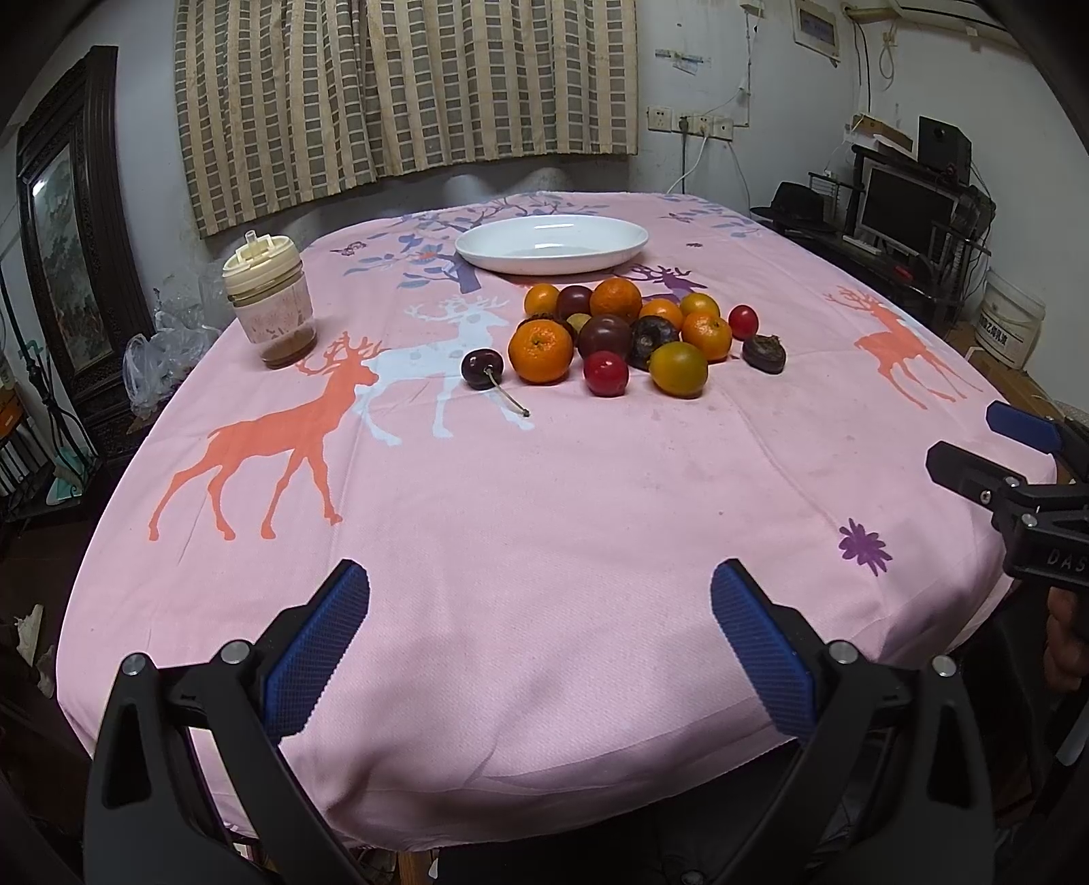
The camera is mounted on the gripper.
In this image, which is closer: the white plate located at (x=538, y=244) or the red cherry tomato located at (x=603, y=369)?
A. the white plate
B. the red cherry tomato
B
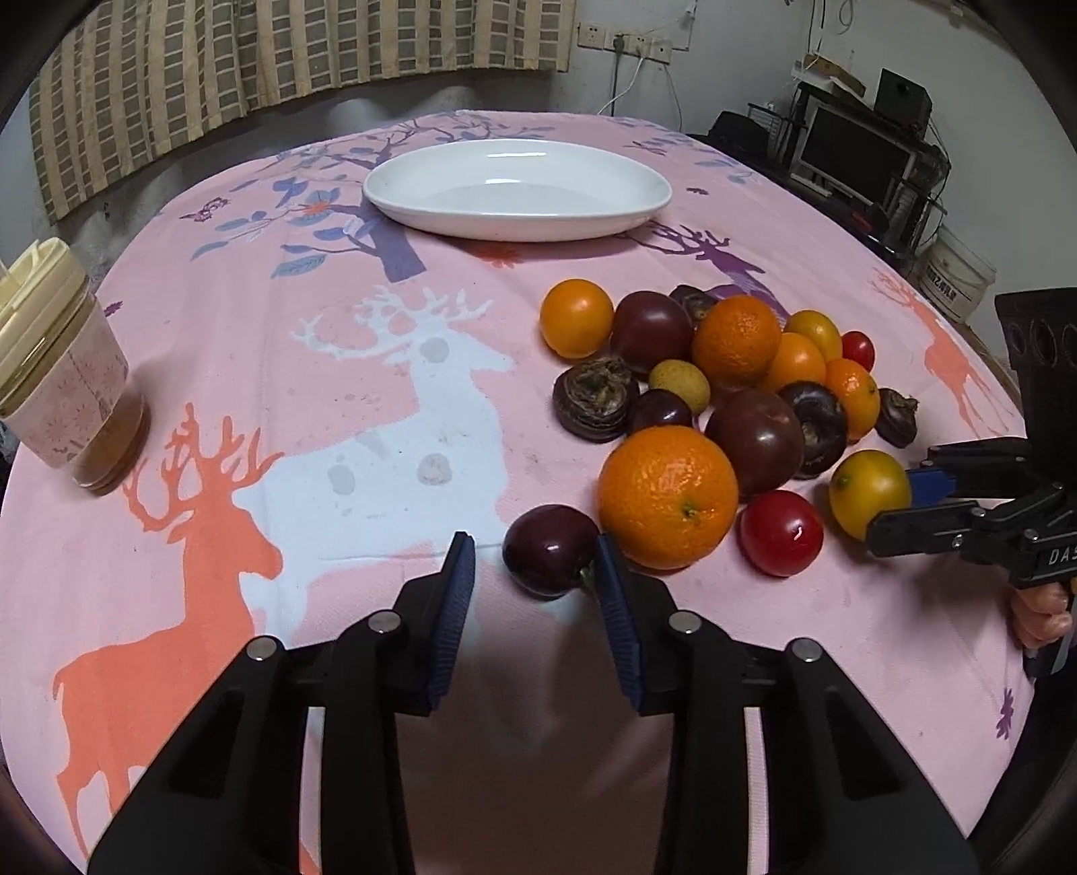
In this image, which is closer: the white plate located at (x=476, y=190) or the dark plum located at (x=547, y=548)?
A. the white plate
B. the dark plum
B
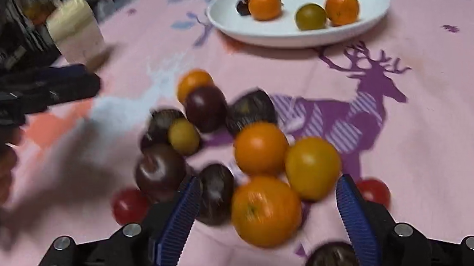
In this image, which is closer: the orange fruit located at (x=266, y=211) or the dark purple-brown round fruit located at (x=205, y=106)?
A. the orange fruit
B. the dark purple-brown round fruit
A
